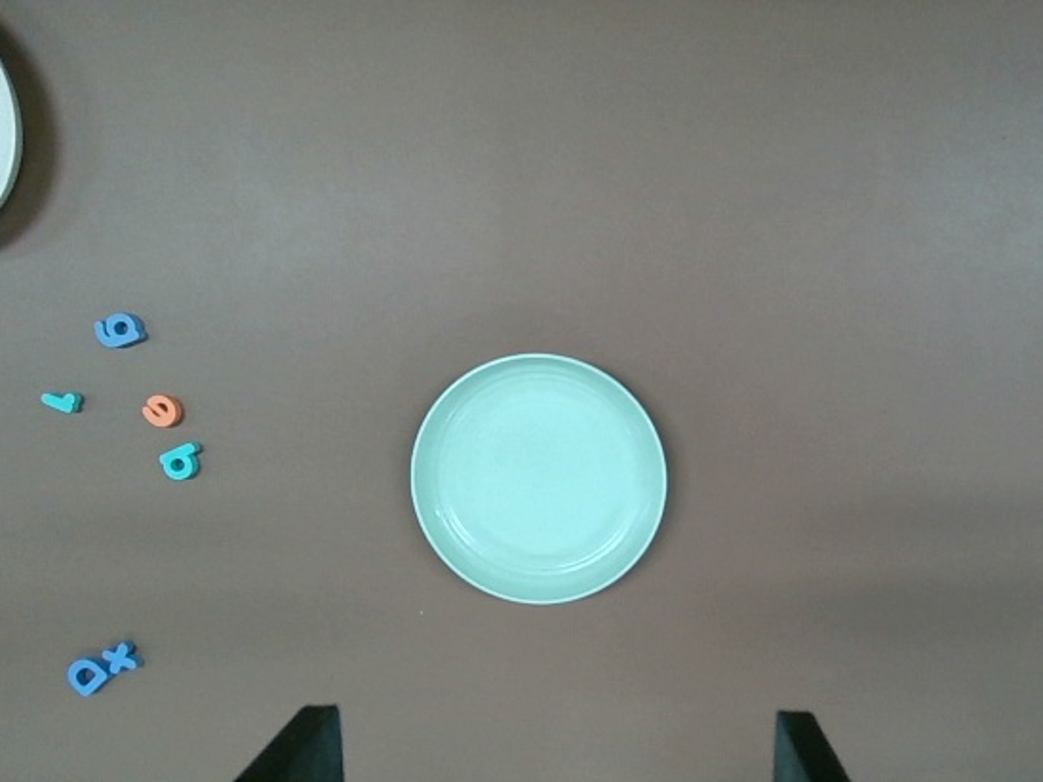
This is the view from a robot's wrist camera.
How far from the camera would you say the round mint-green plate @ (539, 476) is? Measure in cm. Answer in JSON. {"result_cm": 59.0}
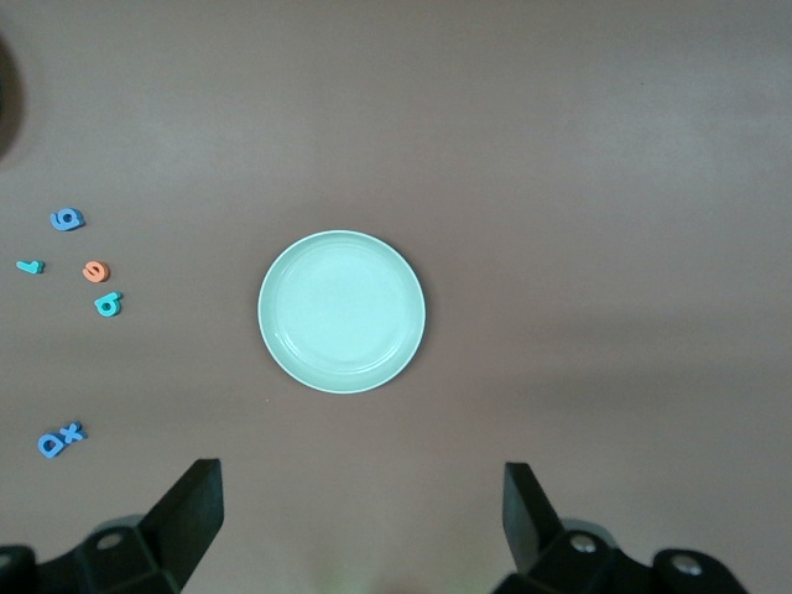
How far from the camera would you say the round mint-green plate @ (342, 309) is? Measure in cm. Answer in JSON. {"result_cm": 58.8}
